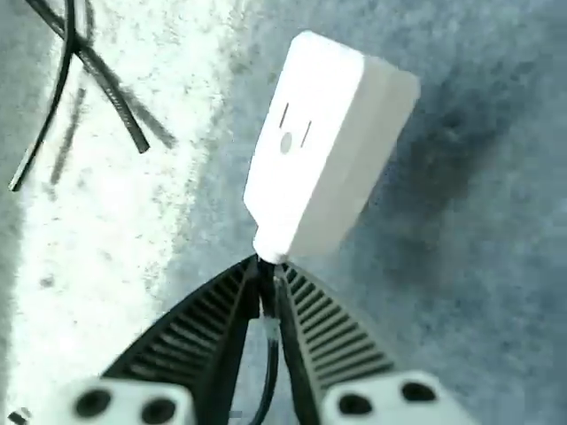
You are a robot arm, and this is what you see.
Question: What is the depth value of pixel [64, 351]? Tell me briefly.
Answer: The camera sees pixel [64, 351] at a depth of 0.207 m.

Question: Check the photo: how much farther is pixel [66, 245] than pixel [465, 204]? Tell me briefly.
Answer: Relative to pixel [465, 204], pixel [66, 245] is further back by 0.060 m.

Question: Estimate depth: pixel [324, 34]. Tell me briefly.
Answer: The distance from the camera to pixel [324, 34] is 0.132 m.

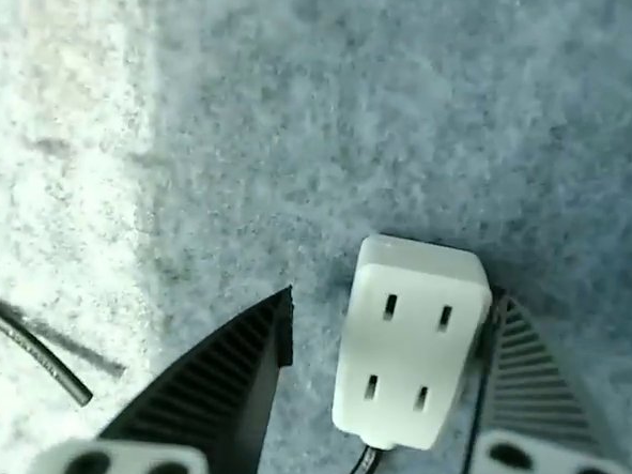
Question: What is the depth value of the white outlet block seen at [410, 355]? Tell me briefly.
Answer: The camera sees the white outlet block seen at [410, 355] at a depth of 0.109 m.

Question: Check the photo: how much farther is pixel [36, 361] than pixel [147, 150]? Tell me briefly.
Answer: Relative to pixel [147, 150], pixel [36, 361] is further back by 0.031 m.

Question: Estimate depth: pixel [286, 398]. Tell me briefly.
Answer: The distance from the camera to pixel [286, 398] is 0.142 m.

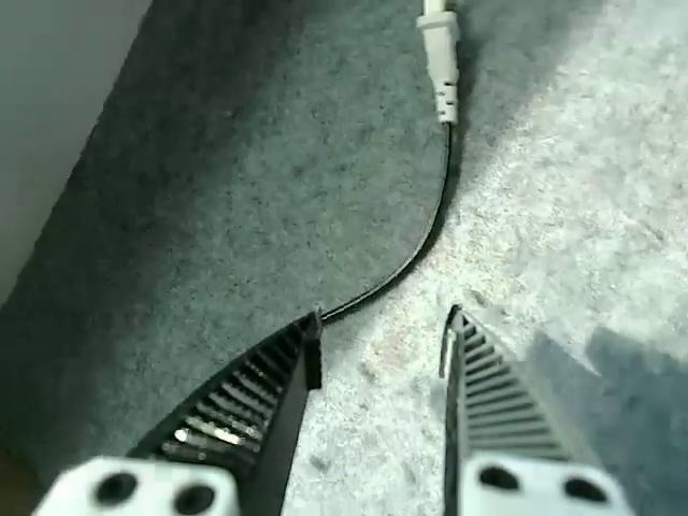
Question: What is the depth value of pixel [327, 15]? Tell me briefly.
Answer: The camera sees pixel [327, 15] at a depth of 0.225 m.

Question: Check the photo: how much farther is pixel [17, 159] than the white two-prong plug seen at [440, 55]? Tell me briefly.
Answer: Relative to the white two-prong plug seen at [440, 55], pixel [17, 159] is further back by 0.090 m.

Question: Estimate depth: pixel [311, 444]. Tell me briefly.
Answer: The distance from the camera to pixel [311, 444] is 0.219 m.

